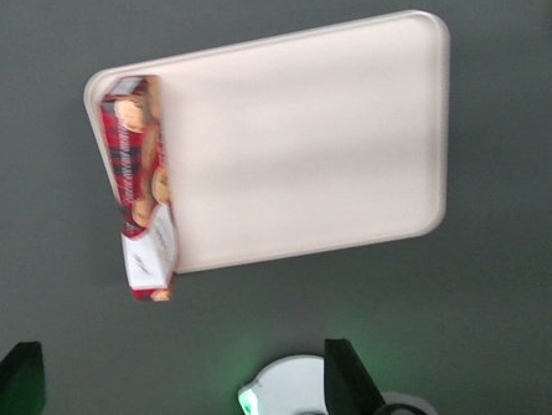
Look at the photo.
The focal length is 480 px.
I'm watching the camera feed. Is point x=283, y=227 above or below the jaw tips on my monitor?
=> Above
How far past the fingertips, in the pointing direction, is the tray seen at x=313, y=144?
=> About 38.7 cm
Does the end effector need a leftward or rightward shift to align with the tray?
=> Right
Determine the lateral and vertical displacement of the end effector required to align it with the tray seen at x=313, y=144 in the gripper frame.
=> Right: 12.4 cm, then up: 3.7 cm
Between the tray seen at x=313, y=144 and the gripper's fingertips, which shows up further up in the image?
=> The tray seen at x=313, y=144
